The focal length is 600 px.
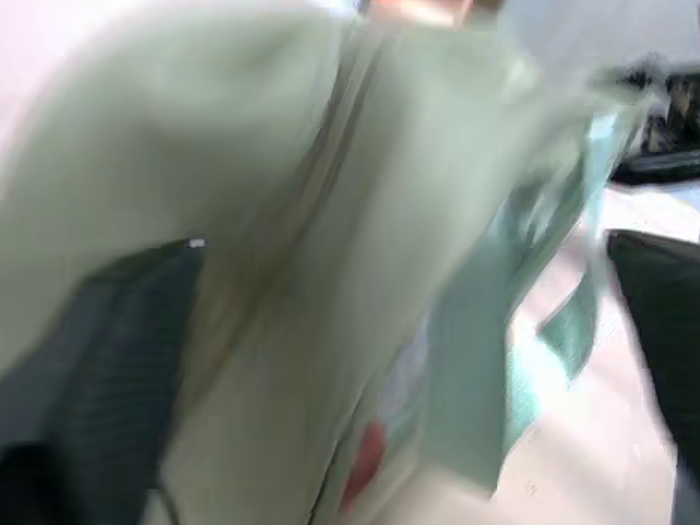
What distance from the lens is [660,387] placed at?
0.086 m

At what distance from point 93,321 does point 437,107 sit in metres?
0.062

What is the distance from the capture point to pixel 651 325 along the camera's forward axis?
8.9 centimetres

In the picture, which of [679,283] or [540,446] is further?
[540,446]

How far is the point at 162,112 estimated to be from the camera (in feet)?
0.324

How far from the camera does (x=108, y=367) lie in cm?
6.5

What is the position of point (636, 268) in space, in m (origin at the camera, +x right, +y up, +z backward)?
(0.046, -0.001, -0.094)

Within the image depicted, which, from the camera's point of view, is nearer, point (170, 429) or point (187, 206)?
point (170, 429)

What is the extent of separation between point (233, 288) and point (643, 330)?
0.070m

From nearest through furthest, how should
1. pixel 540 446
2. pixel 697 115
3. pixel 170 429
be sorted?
pixel 170 429 < pixel 540 446 < pixel 697 115

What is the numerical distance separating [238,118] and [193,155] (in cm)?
1.0

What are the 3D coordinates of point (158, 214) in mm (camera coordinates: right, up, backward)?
(-33, 8, -103)

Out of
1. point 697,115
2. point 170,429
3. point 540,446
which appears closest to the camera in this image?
point 170,429

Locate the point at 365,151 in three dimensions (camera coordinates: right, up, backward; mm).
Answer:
(3, 19, -100)

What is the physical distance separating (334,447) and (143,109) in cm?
6.4

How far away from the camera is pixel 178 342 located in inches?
3.34

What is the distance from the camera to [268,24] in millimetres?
104

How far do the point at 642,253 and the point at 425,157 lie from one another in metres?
0.038

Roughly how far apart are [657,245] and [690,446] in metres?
0.030

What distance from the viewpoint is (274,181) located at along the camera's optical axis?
0.104m

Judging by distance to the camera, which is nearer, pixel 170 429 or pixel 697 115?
pixel 170 429

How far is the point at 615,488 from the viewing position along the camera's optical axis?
278 mm

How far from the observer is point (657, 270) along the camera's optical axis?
0.290ft
